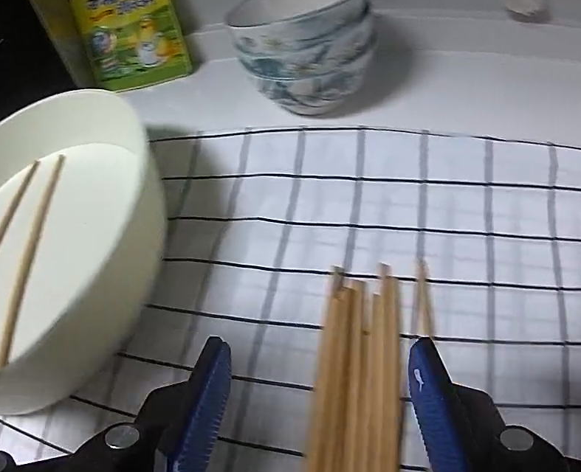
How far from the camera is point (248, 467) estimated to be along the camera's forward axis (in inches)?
9.07

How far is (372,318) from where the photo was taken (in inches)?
10.48

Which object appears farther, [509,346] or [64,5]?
[64,5]

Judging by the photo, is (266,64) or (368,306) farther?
(266,64)

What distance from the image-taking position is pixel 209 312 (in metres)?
0.295

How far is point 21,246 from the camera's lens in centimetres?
34.3

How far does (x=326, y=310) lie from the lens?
0.278 m

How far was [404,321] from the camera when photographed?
26.4 cm

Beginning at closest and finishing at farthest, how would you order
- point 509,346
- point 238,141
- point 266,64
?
point 509,346 → point 266,64 → point 238,141

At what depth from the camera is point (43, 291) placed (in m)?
0.308

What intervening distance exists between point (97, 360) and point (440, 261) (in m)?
0.229

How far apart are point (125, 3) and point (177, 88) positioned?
0.119 meters

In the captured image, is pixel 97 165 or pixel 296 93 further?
pixel 97 165

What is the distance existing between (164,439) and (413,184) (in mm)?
274

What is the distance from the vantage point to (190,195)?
0.361 meters

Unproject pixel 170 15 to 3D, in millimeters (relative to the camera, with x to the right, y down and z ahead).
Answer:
(-132, -237, 438)

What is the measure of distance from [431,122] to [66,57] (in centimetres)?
39.7

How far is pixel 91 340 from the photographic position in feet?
0.812

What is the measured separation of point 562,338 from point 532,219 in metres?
0.090

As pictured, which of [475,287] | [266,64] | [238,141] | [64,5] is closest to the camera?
[475,287]

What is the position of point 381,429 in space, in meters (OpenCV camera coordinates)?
(0.048, 0.104, 0.225)

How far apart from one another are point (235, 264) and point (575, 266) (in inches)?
9.14

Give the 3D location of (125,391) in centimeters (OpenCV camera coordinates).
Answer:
(-10.9, 10.1, 27.2)
